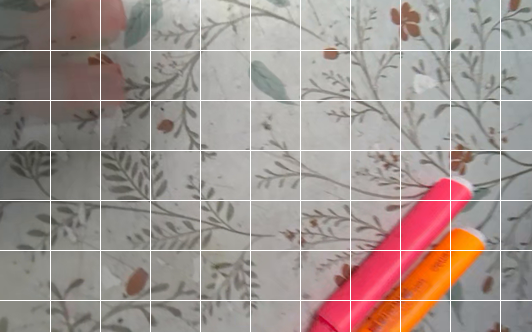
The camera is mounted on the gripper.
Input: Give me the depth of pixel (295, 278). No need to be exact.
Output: 18 cm
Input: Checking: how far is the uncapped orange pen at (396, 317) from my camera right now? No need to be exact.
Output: 19 cm
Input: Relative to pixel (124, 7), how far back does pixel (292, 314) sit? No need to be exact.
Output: 4 cm
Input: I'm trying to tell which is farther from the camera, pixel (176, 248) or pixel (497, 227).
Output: Pixel (497, 227)
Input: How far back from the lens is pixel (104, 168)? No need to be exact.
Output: 14 cm
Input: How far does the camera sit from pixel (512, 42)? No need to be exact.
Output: 24 cm
